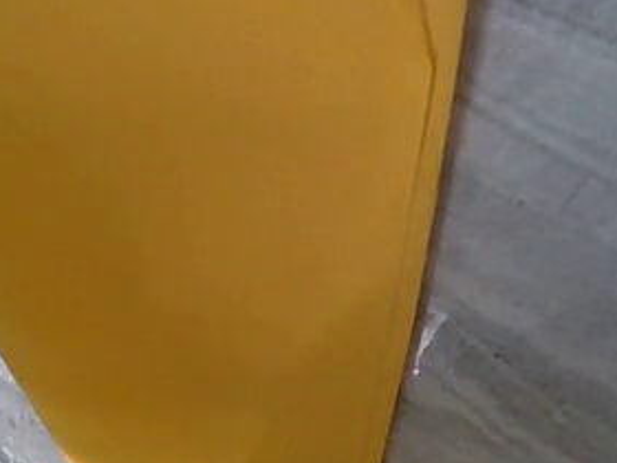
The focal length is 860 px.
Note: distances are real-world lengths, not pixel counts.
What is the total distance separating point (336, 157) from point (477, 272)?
0.048 feet

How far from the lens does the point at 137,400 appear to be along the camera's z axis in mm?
89

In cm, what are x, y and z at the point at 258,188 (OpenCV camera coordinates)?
(-0.4, -0.4, 7.6)

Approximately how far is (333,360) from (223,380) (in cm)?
1.2

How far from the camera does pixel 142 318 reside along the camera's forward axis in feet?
0.28

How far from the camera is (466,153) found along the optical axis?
2.69 inches

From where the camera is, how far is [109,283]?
0.09 m

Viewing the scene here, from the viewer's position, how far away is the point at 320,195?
0.240 ft

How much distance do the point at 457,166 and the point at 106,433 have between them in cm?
5.0

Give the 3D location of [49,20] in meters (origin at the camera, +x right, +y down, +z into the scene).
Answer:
(-0.025, -0.020, 0.082)

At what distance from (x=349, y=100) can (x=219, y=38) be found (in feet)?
0.04

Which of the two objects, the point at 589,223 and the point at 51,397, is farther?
the point at 51,397

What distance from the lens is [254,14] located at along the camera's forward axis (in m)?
0.07

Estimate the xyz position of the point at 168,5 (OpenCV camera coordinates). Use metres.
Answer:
(-0.012, -0.019, 0.076)

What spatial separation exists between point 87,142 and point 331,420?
0.117 feet

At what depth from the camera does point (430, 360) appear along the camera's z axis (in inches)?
2.88

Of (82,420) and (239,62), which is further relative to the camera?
(82,420)

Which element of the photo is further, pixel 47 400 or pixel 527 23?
pixel 47 400

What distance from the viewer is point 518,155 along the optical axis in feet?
0.22

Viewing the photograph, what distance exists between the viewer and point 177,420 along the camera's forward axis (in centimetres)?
8.7
